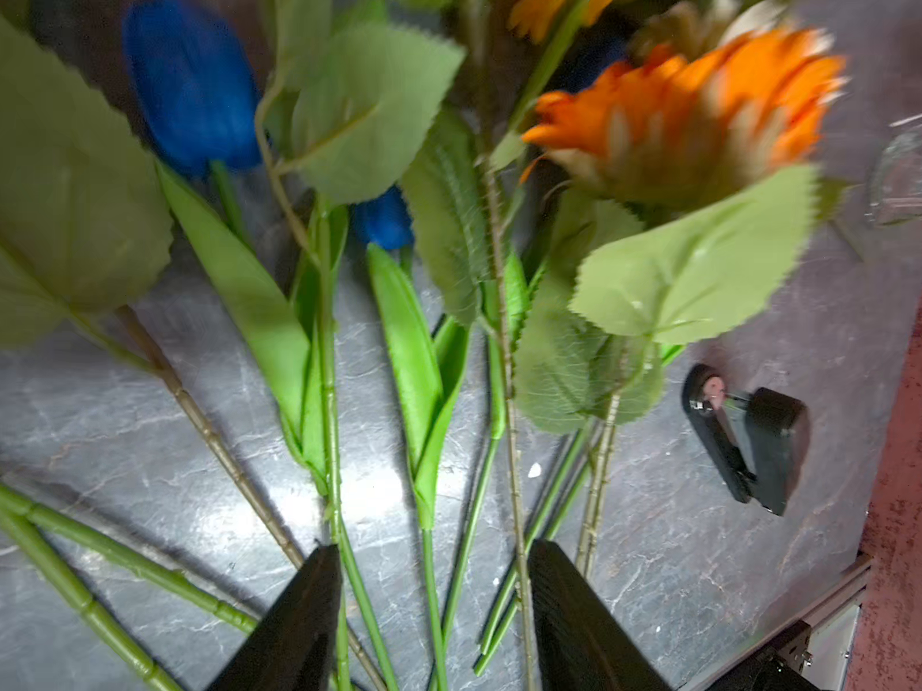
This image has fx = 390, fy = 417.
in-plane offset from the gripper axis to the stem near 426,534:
left by 0.4cm / down by 7.0cm
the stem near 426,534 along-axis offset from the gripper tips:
6.3cm
